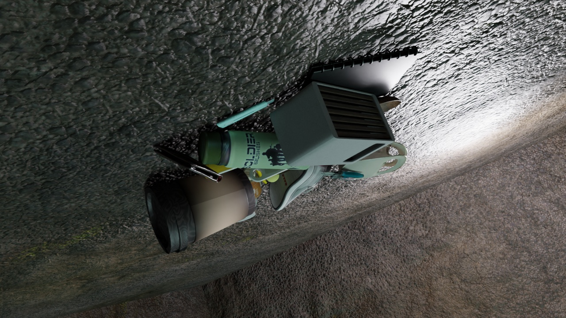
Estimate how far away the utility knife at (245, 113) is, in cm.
77.4
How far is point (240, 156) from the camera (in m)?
0.88
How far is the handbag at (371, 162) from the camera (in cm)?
120.7
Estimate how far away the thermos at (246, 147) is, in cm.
83.1
